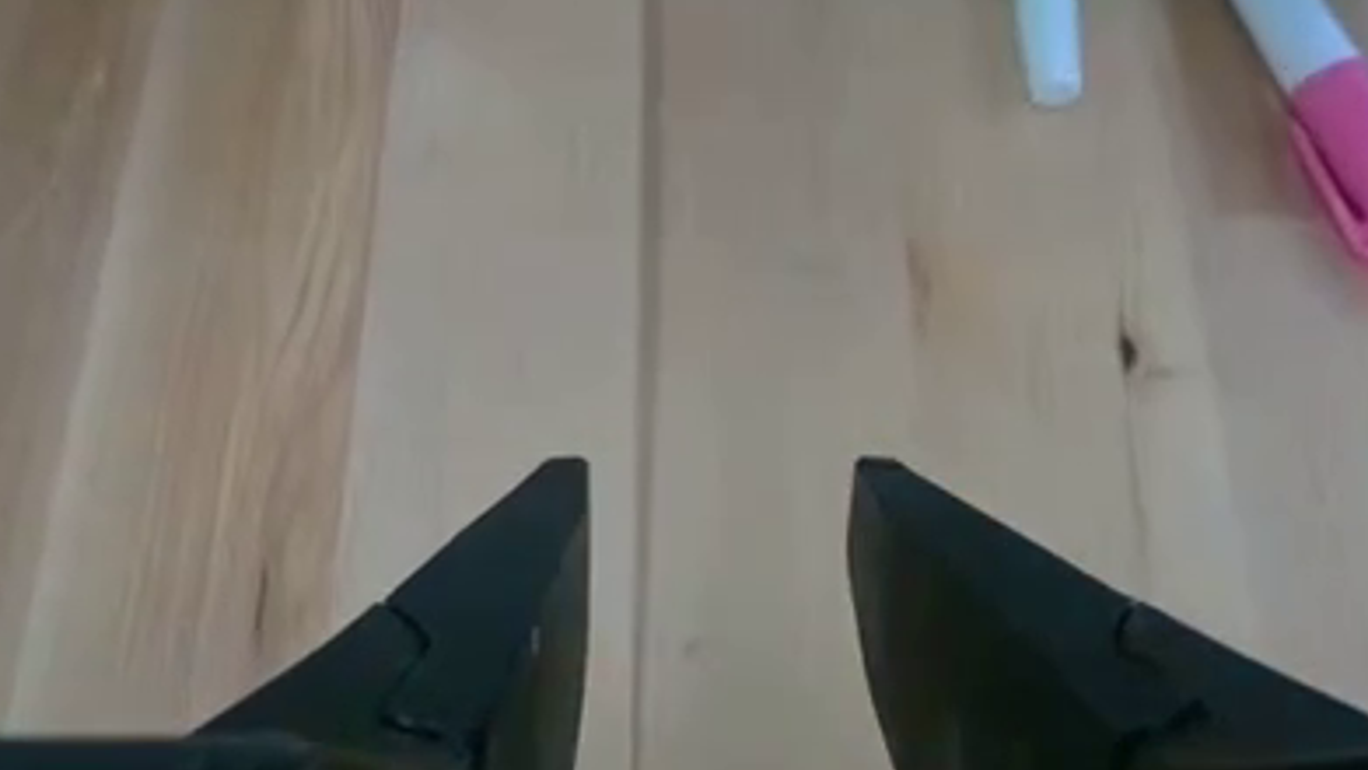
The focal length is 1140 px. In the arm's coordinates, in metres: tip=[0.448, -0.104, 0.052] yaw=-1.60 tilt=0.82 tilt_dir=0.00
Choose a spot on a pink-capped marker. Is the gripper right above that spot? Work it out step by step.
Pink-capped marker: pixel (1366, 166)
Going straight down, the gripper lands at: (712, 639)
Gap right in the image ≈ 0.108 m
Gap up in the image ≈ 0.071 m
Image right, in the arm's axes = (cos(yaw), sin(yaw)) = (cos(-1.60), sin(-1.60)) = (-0.029, -1.000)
Image up, in the arm's axes = (-sin(yaw), cos(yaw)) = (1.000, -0.029)
Move = gap right * image right + gap up * image up = 0.108 * (-0.029, -1.000) + 0.071 * (1.000, -0.029) = (0.068, -0.110) m
Goal = tip + move = (0.448, -0.104) + (0.068, -0.110) = (0.516, -0.214) m
Length of the move = sqrt(0.068^2 + (-0.110)^2) = 0.129 m
Lined up (within 0.02 m)? 0.129 >= 0.02, so no
